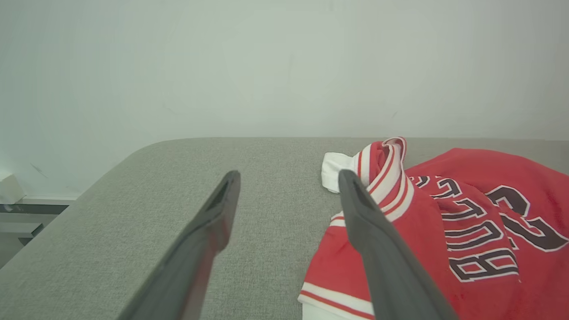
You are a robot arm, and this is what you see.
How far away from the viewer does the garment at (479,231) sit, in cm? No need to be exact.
23

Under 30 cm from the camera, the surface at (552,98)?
no

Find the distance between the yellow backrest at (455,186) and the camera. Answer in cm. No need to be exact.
no yellow backrest visible

